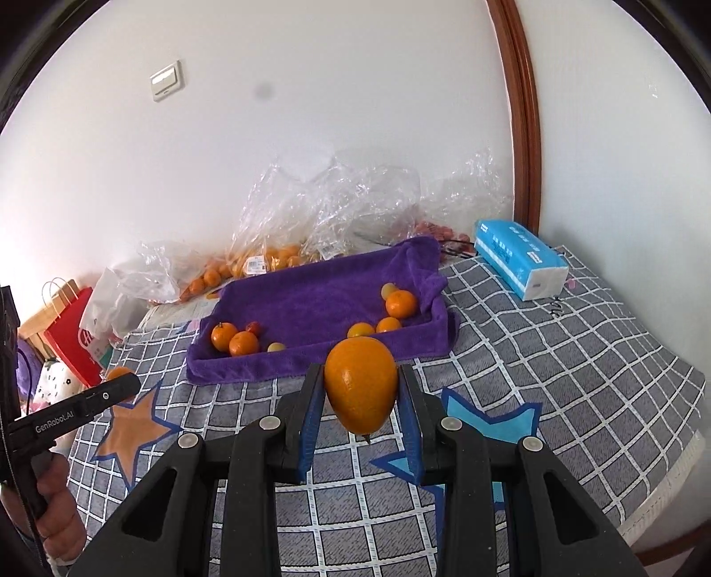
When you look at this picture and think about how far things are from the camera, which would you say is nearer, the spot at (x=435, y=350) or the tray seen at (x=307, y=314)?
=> the spot at (x=435, y=350)
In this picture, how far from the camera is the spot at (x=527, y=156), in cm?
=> 49.7 cm
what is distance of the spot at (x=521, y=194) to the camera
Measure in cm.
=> 55.9 cm
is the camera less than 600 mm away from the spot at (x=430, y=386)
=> yes
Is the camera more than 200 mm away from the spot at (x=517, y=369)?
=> yes
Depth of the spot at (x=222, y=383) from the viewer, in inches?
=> 12.4 in
